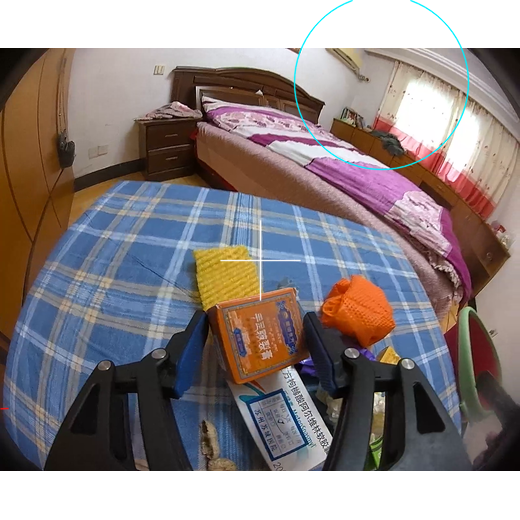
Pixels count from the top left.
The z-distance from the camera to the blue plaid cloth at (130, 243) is 7.6 inches.
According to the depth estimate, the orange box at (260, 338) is 3.9 inches from the camera.
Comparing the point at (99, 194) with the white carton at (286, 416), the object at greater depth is the point at (99, 194).
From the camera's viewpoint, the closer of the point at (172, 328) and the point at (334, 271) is the point at (172, 328).
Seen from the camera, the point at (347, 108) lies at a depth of 94.9 inches.
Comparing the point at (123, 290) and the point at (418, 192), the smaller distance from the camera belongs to the point at (123, 290).
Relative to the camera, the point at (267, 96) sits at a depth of 62.8 inches.
